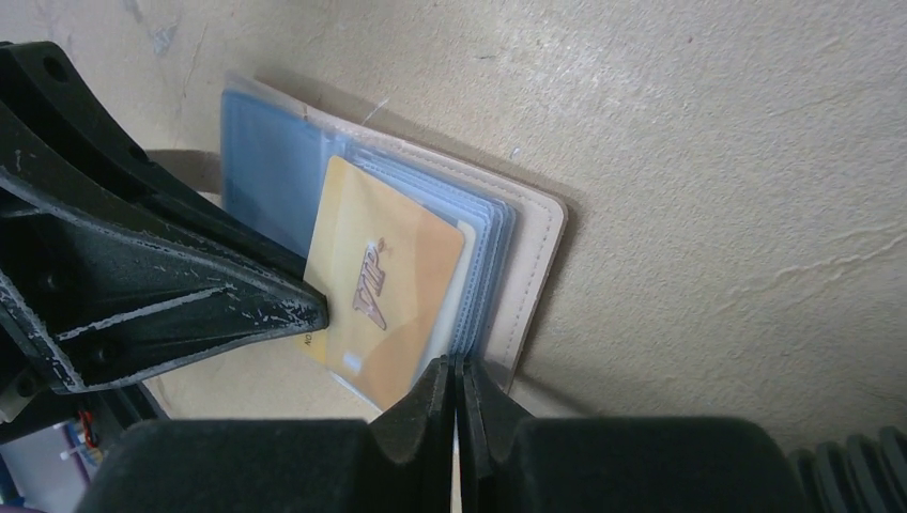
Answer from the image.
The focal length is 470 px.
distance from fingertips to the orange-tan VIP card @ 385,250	4.6 centimetres
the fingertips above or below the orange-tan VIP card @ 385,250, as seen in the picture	below
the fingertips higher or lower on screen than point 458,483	higher
